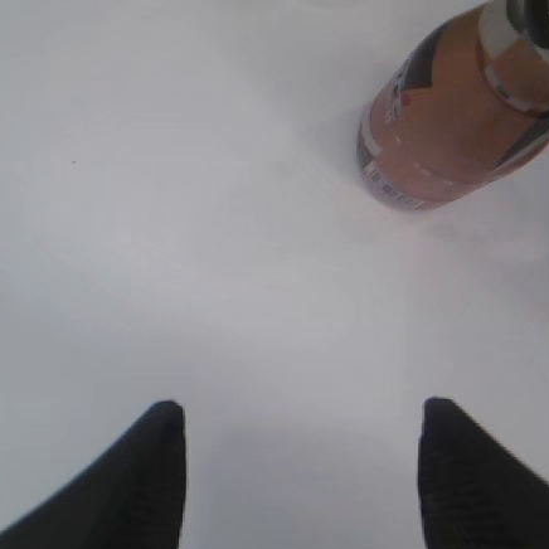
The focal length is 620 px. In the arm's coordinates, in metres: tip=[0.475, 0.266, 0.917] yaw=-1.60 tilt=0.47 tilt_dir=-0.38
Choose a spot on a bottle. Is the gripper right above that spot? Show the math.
Bottle: at (486, 91)
Where the gripper would land: (239, 381)
Error right in the picture ≈ 0.061 m
Error up in the picture ≈ 0.092 m
Picture right, in the arm's axes = (cos(yaw), sin(yaw)) = (cos(-1.60), sin(-1.60)) = (-0.029, -1.000)
Picture up, in the arm's axes = (-sin(yaw), cos(yaw)) = (1.000, -0.029)
Move = error right × picture right + error up × picture up = 0.061 × (-0.029, -1.000) + 0.092 × (1.000, -0.029) = (0.090, -0.064) m
Target = tip + move = (0.475, 0.266) + (0.090, -0.064) = (0.565, 0.202) m
Distance to move = √(0.090² + (-0.064)²) = 0.110 m
Lined up (within 0.02 m)? 0.110 ≥ 0.02, so no
